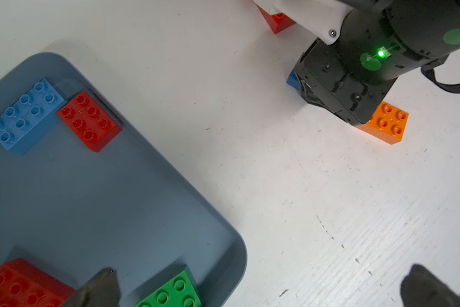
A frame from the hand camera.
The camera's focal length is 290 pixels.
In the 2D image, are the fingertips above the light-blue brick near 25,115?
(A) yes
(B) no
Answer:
B
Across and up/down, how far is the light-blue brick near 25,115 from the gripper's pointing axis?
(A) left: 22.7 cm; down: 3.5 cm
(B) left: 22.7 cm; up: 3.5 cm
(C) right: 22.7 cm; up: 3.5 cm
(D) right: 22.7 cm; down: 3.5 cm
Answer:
A
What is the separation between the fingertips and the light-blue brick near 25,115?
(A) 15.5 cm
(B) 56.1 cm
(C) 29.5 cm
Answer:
C
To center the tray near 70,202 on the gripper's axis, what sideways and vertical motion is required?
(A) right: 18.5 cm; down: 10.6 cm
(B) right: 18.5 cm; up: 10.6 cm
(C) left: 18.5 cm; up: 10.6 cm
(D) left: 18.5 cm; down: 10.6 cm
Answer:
D
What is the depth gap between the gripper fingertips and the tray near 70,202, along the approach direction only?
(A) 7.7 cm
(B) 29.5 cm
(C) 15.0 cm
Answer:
C
